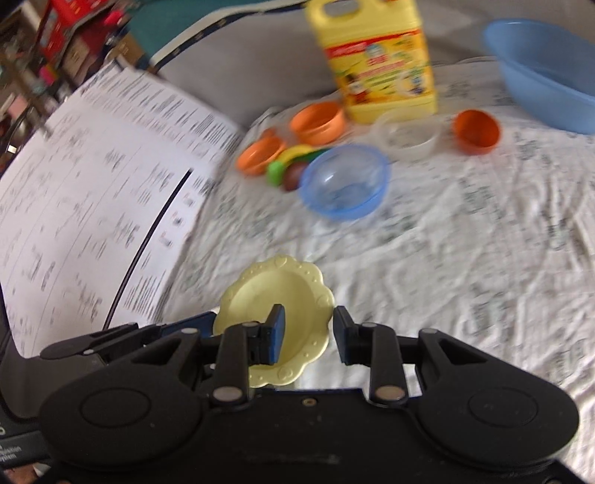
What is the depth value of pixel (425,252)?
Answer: 262 mm
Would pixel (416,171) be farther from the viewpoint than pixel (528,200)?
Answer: Yes
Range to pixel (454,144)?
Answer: 317 mm
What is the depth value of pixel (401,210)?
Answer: 302 mm
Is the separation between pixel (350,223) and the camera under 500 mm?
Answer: Yes
